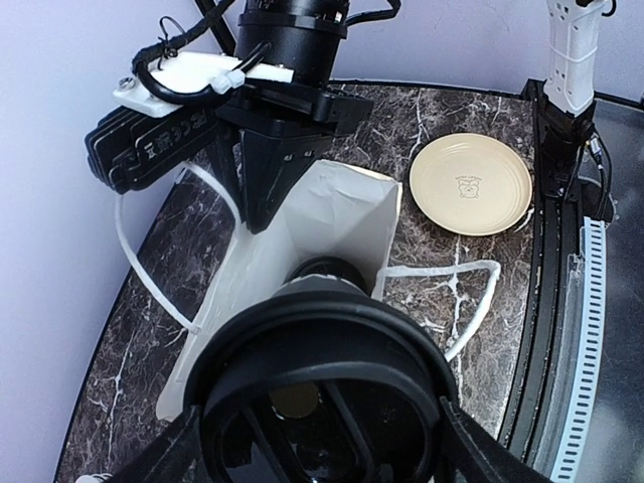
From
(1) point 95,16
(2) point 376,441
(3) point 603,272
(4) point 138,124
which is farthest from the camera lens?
(1) point 95,16

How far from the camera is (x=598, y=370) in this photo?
33.1 centimetres

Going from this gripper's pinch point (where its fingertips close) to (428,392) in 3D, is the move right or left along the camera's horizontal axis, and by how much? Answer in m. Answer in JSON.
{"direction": "right", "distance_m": 0.027}

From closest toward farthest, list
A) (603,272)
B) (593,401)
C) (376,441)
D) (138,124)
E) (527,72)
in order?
(376,441) → (138,124) → (593,401) → (603,272) → (527,72)

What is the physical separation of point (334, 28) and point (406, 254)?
1.276 ft

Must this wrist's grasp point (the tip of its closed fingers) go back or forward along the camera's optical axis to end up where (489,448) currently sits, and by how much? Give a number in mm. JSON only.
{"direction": "back", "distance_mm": 32}

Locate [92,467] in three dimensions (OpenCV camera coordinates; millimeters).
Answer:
(-424, 430, 468)

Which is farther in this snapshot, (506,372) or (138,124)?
(506,372)

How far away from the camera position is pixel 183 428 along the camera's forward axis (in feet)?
0.242

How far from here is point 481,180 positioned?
509 millimetres

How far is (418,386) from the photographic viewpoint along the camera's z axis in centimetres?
7.7

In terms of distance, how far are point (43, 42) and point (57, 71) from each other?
2.45 inches

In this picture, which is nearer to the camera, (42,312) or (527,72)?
(42,312)

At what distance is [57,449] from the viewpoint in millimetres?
511

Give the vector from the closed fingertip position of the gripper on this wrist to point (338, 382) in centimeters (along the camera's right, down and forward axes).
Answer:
(0.4, -2.0, -1.4)

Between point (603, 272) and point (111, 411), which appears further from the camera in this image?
point (111, 411)

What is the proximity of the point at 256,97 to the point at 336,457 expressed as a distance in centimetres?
15.8

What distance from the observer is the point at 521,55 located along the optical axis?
549 mm

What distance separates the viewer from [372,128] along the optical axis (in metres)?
0.634

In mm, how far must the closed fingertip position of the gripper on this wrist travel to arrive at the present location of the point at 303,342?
31

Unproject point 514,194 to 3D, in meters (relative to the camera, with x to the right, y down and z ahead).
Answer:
(0.316, -0.076, 0.476)

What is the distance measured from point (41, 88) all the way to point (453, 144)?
0.714 meters

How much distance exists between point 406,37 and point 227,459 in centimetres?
78.5

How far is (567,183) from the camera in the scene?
1.473 ft

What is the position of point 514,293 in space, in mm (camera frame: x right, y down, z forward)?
(280, 70, 422)

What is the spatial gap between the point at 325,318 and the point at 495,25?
0.710 metres

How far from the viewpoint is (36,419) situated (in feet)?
1.548
